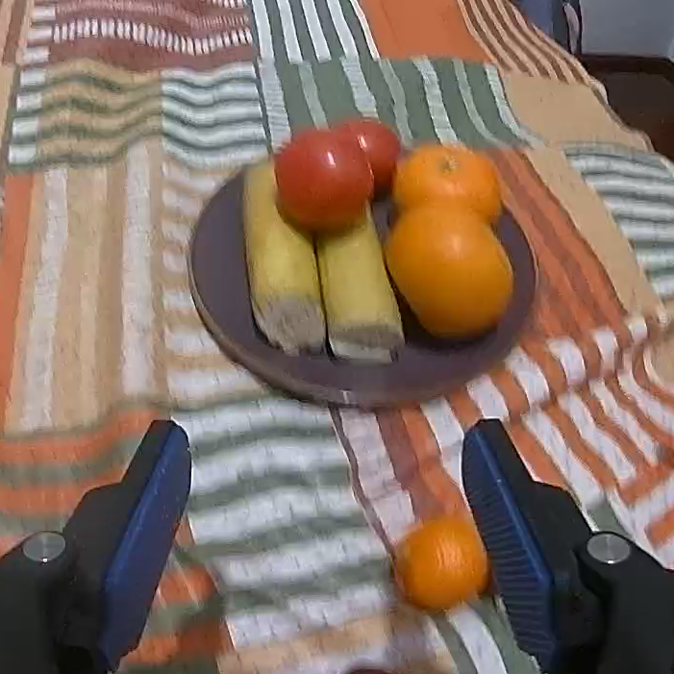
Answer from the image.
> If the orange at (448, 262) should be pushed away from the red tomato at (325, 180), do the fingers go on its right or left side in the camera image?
Left
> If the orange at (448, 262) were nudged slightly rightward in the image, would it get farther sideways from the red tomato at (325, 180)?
Yes
